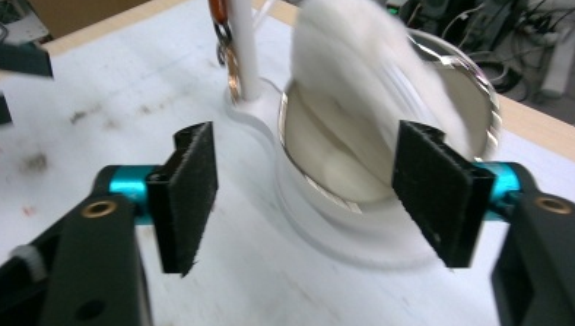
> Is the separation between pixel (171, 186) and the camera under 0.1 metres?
Yes.
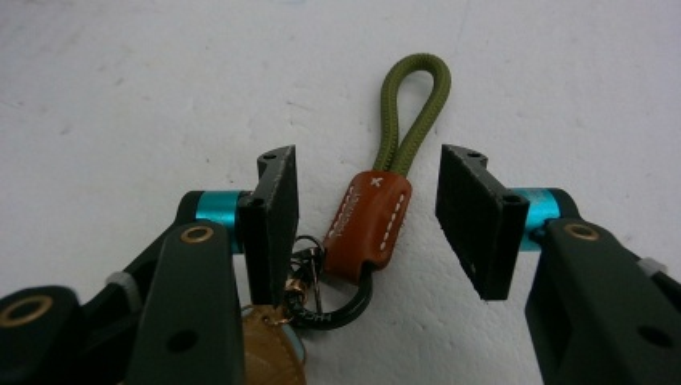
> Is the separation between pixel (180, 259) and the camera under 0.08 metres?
Yes.
